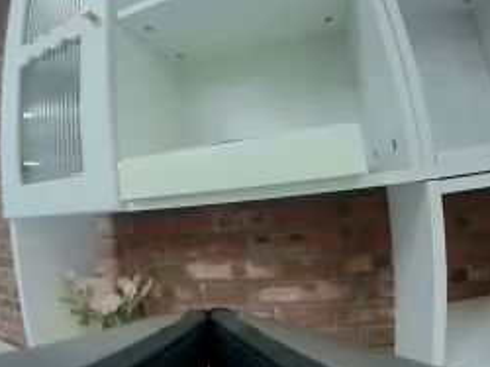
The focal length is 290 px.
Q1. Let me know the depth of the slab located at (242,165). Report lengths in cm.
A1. 34.5 centimetres

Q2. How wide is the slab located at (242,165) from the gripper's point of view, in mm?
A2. 58 millimetres

